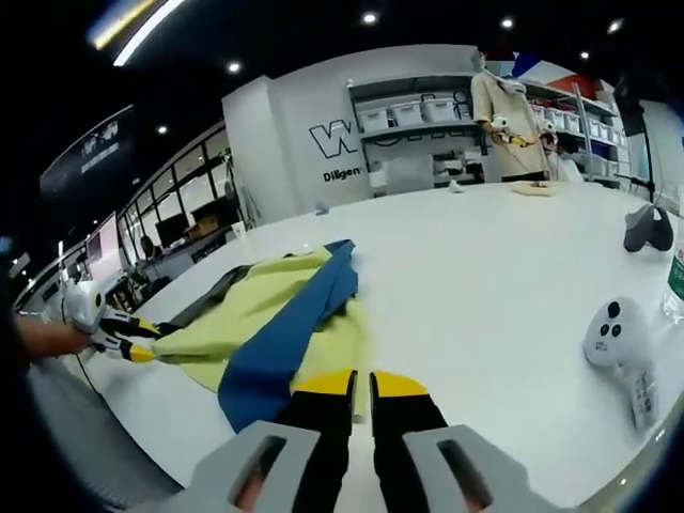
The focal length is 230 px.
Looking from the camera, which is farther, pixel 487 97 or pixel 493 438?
pixel 487 97

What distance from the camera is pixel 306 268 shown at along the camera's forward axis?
424mm

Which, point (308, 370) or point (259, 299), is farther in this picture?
point (259, 299)

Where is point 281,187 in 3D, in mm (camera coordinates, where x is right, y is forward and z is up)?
(-897, 2540, 991)

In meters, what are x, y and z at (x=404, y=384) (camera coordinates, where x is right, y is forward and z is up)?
(0.022, 0.091, -0.052)

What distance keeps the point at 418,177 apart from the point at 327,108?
1595 mm

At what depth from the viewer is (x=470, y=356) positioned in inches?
6.63

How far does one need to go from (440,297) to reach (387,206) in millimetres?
657

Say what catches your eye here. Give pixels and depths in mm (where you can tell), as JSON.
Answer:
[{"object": "garment", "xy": [246, 315], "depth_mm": 314}, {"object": "person", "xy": [502, 117], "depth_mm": 804}, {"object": "white controller", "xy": [611, 333]}]

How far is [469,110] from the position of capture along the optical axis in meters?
2.059

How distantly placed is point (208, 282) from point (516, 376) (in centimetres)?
67.8

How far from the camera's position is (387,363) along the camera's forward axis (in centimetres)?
18.9

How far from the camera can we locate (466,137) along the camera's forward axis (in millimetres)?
2226

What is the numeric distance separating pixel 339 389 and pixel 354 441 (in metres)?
0.082

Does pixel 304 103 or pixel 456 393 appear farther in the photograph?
pixel 304 103

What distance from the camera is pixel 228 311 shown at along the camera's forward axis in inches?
13.35

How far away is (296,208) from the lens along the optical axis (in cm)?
269.5

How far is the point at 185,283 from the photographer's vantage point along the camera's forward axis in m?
0.602
